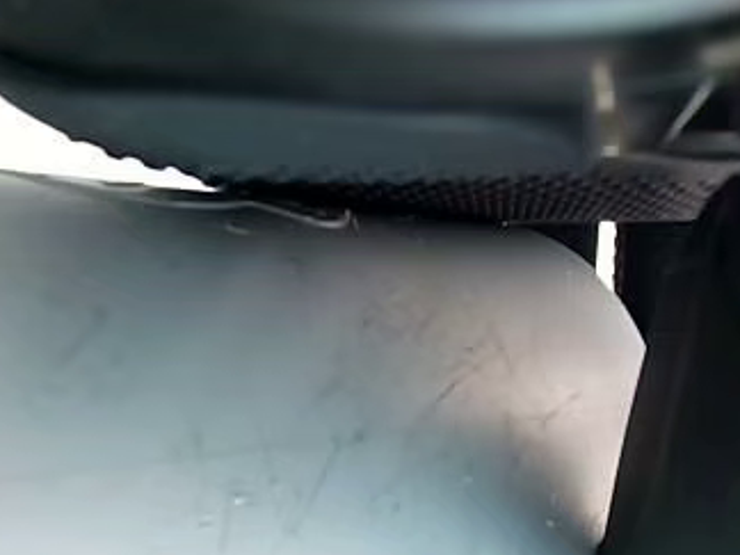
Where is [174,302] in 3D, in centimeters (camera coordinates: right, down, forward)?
(-1.8, 0.3, 6.7)

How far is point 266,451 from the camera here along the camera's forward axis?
62 mm

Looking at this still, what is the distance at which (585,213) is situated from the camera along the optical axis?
7.7 centimetres

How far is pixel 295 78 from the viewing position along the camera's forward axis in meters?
0.056

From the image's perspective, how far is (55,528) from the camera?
55mm

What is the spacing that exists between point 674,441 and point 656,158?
0.023 metres

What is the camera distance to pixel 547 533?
68mm

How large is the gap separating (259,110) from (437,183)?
20 millimetres

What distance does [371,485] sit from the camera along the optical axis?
0.064m

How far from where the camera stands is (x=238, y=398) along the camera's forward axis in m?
0.064

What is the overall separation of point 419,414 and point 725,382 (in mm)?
30

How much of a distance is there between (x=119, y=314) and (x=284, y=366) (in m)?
0.015

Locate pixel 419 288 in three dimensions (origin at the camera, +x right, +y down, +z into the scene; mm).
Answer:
(5, 1, 76)

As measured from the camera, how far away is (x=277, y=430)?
2.50 inches
